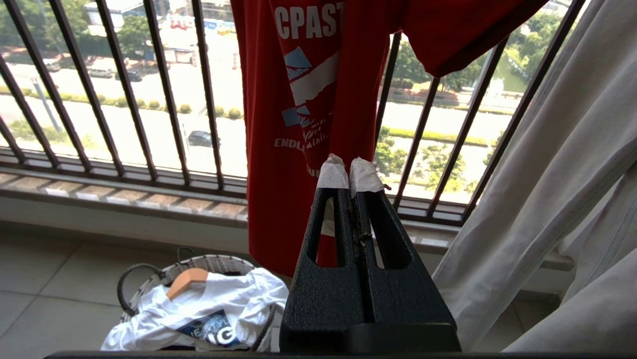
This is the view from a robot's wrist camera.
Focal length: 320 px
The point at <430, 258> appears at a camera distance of 116 cm.
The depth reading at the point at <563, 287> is 117 cm.
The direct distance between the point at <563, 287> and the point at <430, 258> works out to 51 cm.
